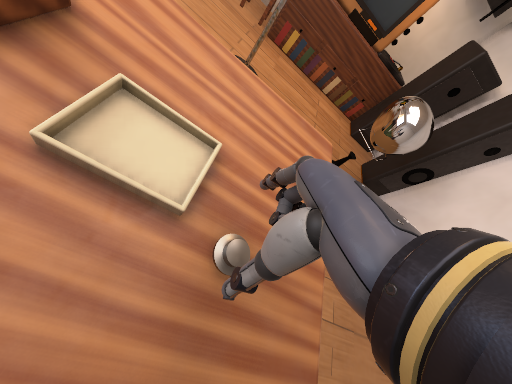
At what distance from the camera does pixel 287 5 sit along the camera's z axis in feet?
6.829

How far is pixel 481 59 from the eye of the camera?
175.2 centimetres

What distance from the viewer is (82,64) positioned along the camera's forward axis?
0.800 feet

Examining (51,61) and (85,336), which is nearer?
(85,336)

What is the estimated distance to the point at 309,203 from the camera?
0.106 m

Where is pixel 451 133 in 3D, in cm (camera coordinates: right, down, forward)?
(188.7, -56.5, 180.0)

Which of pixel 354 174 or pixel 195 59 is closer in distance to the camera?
pixel 195 59

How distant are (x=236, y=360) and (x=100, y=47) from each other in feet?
1.489

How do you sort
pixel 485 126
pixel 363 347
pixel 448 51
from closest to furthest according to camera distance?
pixel 363 347, pixel 485 126, pixel 448 51

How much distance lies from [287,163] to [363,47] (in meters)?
2.710

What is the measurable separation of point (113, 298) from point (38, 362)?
0.056m

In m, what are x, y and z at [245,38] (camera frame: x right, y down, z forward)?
(-0.116, -1.699, 2.063)

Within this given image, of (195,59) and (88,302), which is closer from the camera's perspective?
(88,302)

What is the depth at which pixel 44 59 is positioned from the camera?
0.728 feet

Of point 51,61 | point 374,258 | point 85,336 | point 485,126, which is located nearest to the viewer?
point 374,258

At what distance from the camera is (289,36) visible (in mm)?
2293

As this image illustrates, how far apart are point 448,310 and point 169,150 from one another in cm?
28.9

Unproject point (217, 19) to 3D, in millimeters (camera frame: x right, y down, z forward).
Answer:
(-390, -1748, 1889)

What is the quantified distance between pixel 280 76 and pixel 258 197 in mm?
2338

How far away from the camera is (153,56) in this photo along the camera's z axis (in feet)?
1.020

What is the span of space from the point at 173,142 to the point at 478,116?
263.0 cm

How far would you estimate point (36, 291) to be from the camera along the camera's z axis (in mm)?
158

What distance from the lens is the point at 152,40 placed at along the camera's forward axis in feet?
1.056
